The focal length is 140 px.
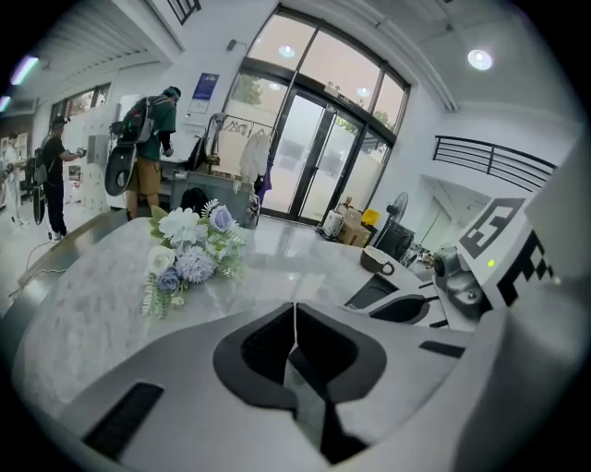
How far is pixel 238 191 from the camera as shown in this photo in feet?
5.746

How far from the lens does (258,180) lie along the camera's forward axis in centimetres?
200.7

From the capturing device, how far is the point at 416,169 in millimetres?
2594

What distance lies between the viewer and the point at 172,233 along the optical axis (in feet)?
0.584

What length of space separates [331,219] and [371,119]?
228.9 centimetres

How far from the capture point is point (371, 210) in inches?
112.13

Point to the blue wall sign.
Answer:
(205, 88)

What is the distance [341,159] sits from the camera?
251.1cm

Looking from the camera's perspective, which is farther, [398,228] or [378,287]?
[398,228]

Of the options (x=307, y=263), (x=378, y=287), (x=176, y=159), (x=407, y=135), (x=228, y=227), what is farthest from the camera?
(x=407, y=135)

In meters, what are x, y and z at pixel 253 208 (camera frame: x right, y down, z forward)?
(-0.630, -0.437, 2.126)

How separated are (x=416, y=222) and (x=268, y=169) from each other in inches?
172.10

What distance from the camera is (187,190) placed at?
1.385 metres

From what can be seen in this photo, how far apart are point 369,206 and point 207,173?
3426mm

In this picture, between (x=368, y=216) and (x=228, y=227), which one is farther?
(x=368, y=216)

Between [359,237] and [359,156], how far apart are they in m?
1.706

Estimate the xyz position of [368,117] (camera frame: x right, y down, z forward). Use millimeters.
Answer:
(1506, -2399, 2106)

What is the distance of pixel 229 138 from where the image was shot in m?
1.791
